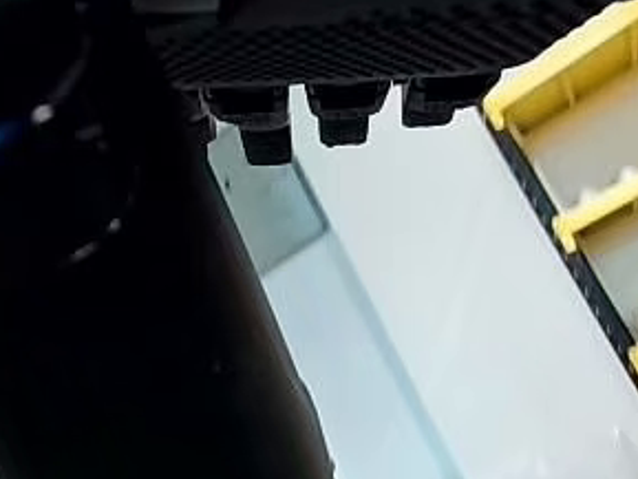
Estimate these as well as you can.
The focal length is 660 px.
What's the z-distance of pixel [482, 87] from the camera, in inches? about 3.9 in
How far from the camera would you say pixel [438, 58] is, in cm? about 7.4 cm
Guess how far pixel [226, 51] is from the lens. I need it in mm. about 69 mm
